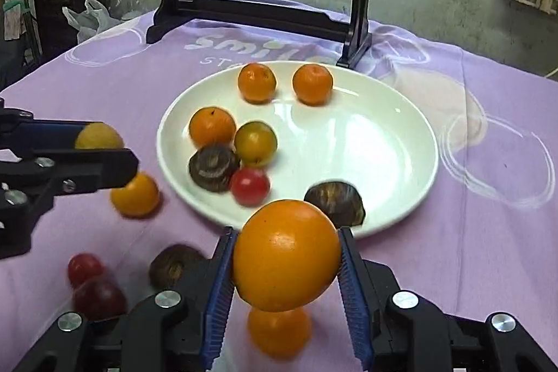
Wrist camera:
<question>quick one: does the purple cloth @ (x=529, y=224) move right or left to get to the small glossy red tomato @ (x=247, y=184)?</question>
<answer>left</answer>
<question>depth relative to the camera, the orange citrus fruit @ (x=287, y=248) vs the dark brown wrinkled round fruit @ (x=214, y=162): farther or closer?</question>
<answer>closer</answer>
<question>Is the orange citrus fruit @ (x=287, y=248) too wide to go between the gripper's fingers at their full opening of 2 cm?</question>
<answer>Yep</answer>
<question>For the dark brown wrinkled round fruit @ (x=214, y=162) to reach the purple cloth @ (x=529, y=224), which vertical direction in the image does it need to move?</question>
<answer>down</answer>
